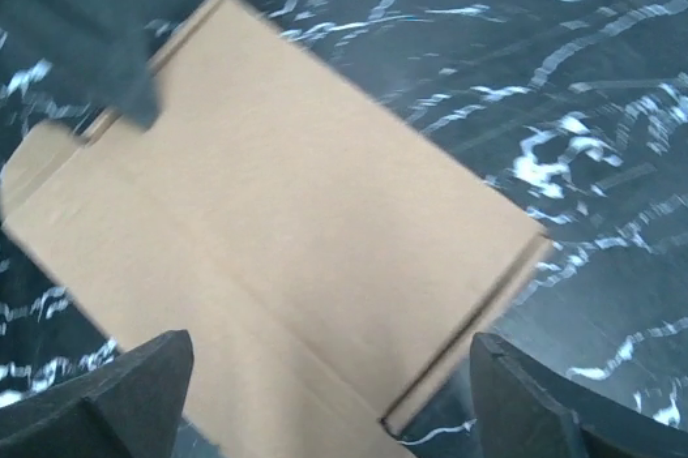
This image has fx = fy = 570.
* **sideways alignment to the thin cardboard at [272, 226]:** 2.4 cm to the left
* **the thin cardboard ahead of fingertips along the gripper's axis:** 7.4 cm
